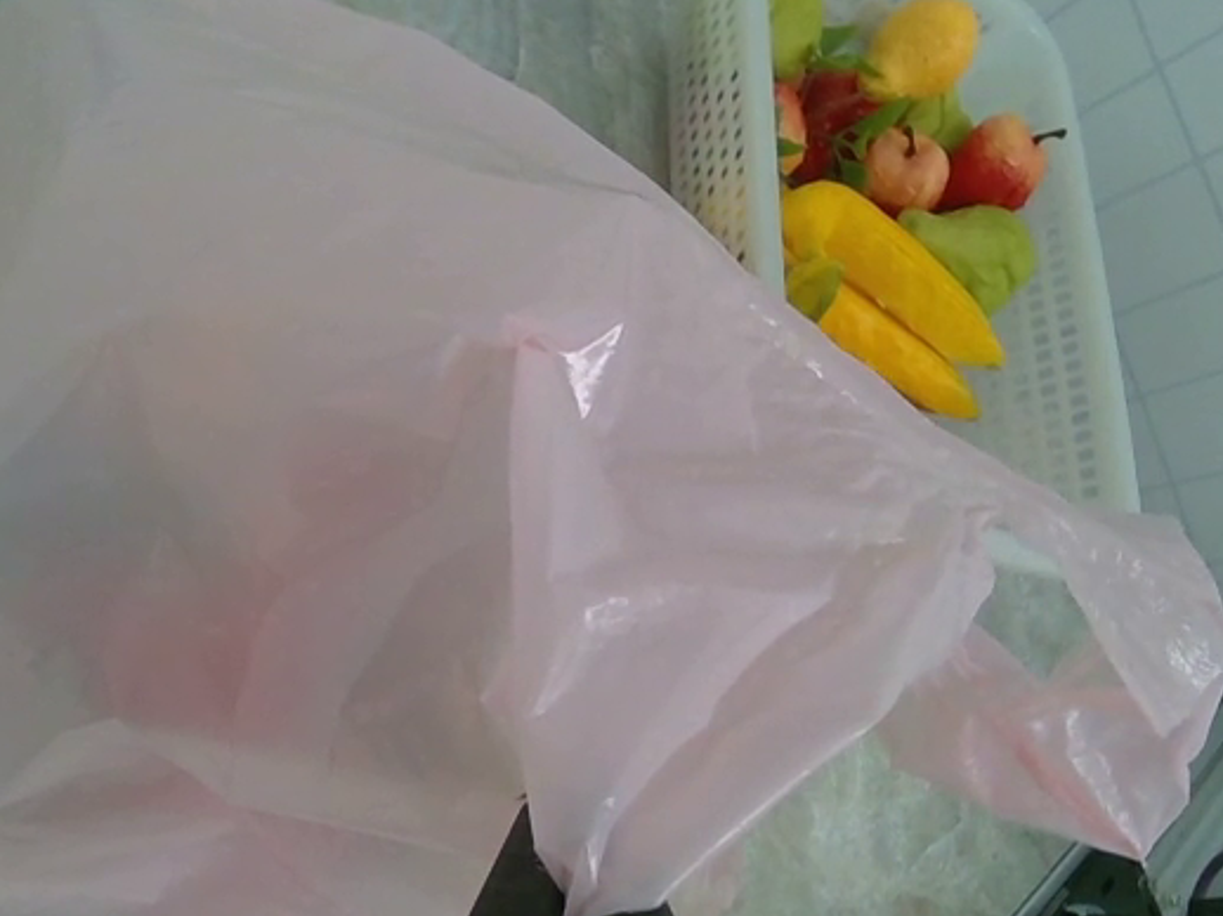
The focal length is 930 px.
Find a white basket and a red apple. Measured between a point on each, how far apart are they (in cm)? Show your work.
White basket: pixel (1054, 421), depth ≈ 51.1 cm
Red apple: pixel (999, 161), depth ≈ 50.7 cm
Gap across the image ≈ 14.7 cm
Depth gap = 51.1 − 50.7 = 0.4 cm
Straight-line distance = √(gap across the image² + depth gap²) = √(14.7² + 0.4²) = 14.7 cm
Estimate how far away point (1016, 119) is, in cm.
51.1
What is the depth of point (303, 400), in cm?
24.7
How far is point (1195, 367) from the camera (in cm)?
65.8
